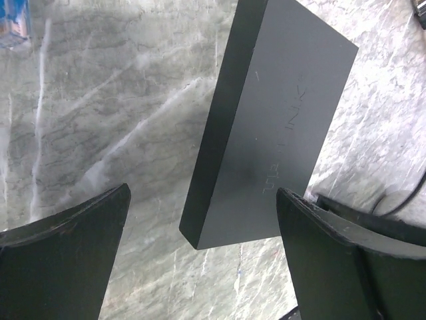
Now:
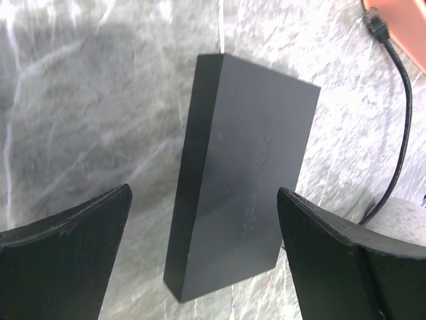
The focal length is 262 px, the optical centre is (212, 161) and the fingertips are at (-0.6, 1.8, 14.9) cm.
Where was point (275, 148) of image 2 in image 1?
[307, 103]
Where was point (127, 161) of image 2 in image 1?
[158, 90]
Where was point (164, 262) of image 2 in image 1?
[180, 209]
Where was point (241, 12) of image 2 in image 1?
out of view
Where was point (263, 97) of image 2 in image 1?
[304, 44]
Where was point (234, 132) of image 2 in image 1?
[271, 75]
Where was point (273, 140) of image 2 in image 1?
[306, 94]
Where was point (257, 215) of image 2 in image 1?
[280, 171]
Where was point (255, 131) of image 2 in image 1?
[290, 80]
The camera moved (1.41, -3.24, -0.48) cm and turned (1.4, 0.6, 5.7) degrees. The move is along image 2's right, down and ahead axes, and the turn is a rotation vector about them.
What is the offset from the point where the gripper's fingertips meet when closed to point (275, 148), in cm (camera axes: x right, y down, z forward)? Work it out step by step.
Same point in image 1: (307, 103)
Lens distortion: small
Corrected for the turn = (307, 103) rotated by (-1.4, -0.6, -5.7) degrees = (298, 101)
Shift in y = 101 - 148 = -47 px
Pixels from centre = 101 - 161 = -60 px
Depth = (focal length * move down - pixels from centre * move ahead) / shift = (262 * (-3.24) - (-60) * (-0.48)) / (-47) = (-848.88 - 28.8) / (-47) = -877.68 / (-47) = 18.7 cm
Right of the camera = (x - centre x) * depth / focal length = (275 - 212) * 18.7 / 262 = 4.5 cm
Down from the camera = (y - centre y) * depth / focal length = (148 - 161) * 18.7 / 262 = -0.9 cm
From the fingertips = (right, down, depth) - fingertips = (4.5, -0.9, 18.7) - (-0.6, 1.8, 14.9) = (5.1, -2.7, 3.8) cm
Would closing now pinch that exact spot? no
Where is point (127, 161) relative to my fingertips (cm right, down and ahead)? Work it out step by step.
Same point in image 1: (158, 90)
Lens distortion: small
Corrected for the turn = (158, 90) rotated by (-1.4, -0.6, -5.7) degrees = (149, 102)
Shift in y = 102 - 161 = -59 px
Pixels from centre = 102 - 161 = -59 px
Depth = (focal length * move down - pixels from centre * move ahead) / shift = (262 * (-3.24) - (-59) * (-0.48)) / (-59) = (-848.88 - 28.32) / (-59) = -877.2 / (-59) = 14.9 cm
Right of the camera = (x - centre x) * depth / focal length = (127 - 212) * 14.9 / 262 = -4.8 cm
Down from the camera = (y - centre y) * depth / focal length = (161 - 161) * 14.9 / 262 = 0.0 cm
From the fingertips = (right, down, depth) - fingertips = (-4.8, 0.0, 14.9) - (-0.6, 1.8, 14.9) = (-4.2, -1.8, 0.0) cm
Would closing now pinch that exact spot? maybe
